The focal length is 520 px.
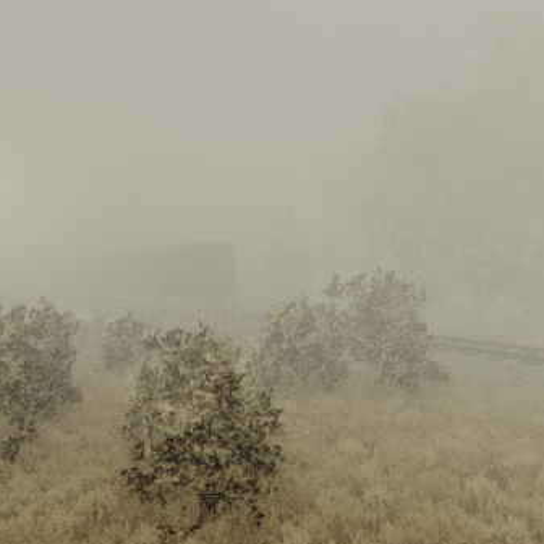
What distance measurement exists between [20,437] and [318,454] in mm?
5829

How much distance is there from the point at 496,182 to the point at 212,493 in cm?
2447

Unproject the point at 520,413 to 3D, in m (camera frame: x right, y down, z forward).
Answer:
(5.14, 2.84, 12.38)

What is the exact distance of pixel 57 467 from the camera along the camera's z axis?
388 inches

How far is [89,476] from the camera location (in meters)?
8.96

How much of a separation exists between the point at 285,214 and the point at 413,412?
1171 inches

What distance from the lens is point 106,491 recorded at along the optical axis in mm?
8315

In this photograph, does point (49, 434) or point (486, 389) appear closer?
point (49, 434)

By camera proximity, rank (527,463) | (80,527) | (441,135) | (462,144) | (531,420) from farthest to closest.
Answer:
(441,135) > (462,144) > (531,420) > (527,463) > (80,527)

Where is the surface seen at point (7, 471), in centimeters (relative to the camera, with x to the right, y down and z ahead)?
(-491, 361, 963)

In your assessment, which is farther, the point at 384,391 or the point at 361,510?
the point at 384,391

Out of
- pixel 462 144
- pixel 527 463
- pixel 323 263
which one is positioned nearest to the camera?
pixel 527 463

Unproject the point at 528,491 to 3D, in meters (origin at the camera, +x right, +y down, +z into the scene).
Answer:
(3.97, 3.36, 9.50)

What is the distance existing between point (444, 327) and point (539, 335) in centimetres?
397

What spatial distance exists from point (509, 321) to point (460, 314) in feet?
13.1

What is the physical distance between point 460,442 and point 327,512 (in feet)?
14.6

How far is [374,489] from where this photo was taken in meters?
8.86

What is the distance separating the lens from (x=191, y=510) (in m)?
8.88

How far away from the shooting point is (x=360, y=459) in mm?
10693

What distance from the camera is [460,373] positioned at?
675 inches

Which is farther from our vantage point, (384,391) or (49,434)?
(384,391)

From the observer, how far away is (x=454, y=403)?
13.5 meters
